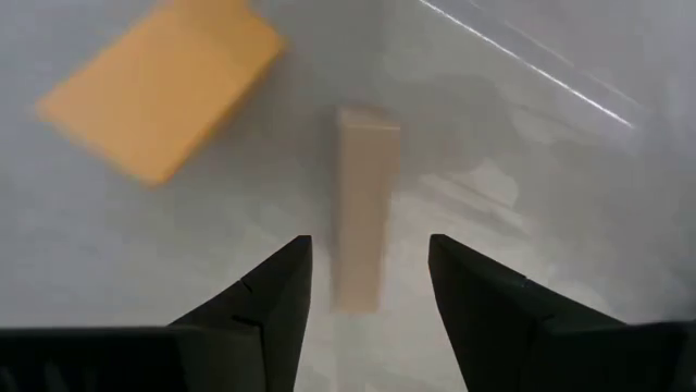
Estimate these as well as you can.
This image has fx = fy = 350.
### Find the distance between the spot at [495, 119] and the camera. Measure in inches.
4.6 in.

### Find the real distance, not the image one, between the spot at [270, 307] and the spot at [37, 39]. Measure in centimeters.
11.5 cm.

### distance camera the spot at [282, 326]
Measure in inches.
2.8 in.

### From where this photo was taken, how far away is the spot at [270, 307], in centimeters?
6.5 cm.

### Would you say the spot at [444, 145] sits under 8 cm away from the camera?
Nope.

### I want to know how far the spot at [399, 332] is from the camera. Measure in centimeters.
15.3 cm.

